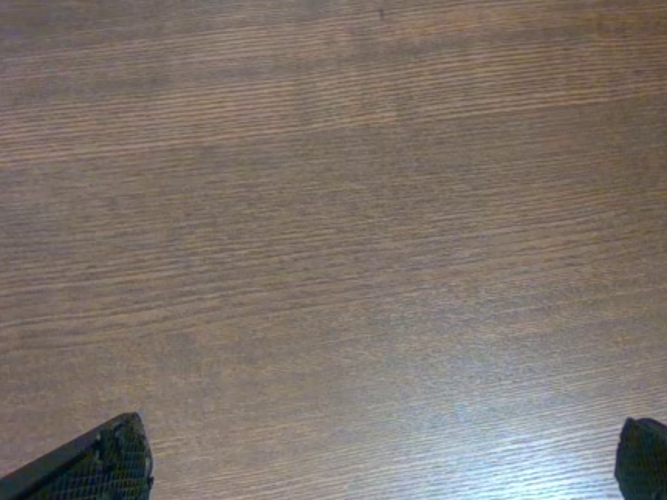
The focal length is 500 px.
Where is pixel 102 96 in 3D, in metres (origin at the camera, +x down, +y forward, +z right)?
(-0.088, 0.305, -0.131)

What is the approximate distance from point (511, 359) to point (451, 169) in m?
0.124

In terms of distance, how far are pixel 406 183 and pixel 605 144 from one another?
0.450 ft

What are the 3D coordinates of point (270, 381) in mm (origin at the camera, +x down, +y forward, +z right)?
(76, 296, -36)

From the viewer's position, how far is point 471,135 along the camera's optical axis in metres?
0.310

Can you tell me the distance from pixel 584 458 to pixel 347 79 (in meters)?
0.279

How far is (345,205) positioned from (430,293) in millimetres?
74

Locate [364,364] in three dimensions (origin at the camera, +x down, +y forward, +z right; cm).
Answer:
(6.8, 29.8, 1.9)

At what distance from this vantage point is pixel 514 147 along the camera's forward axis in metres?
0.311

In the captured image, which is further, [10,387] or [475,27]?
[475,27]

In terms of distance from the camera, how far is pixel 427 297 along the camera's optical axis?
0.991ft

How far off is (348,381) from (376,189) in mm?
116

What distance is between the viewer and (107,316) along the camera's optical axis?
296mm

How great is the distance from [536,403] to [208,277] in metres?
0.213

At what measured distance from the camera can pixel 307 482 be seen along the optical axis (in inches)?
11.51

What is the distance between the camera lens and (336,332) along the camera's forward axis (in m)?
0.299

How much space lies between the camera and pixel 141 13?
1.014 feet

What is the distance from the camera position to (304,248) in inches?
11.90

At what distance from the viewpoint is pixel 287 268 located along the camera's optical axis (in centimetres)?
30.1
